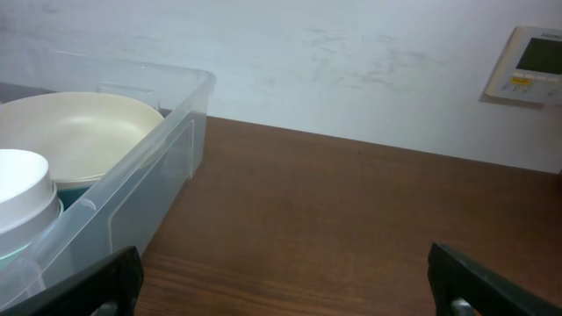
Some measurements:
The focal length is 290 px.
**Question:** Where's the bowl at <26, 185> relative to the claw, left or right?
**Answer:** left

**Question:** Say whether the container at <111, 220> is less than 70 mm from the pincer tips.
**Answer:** nope

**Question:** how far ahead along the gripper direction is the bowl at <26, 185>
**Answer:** about 71 mm

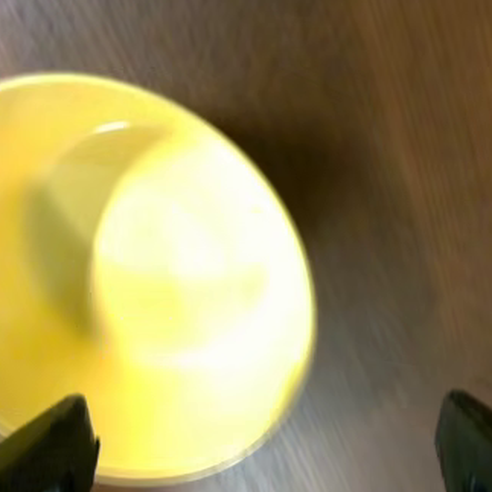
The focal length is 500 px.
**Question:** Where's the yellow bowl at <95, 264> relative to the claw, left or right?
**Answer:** left

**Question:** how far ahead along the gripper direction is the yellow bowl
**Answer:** about 92 mm

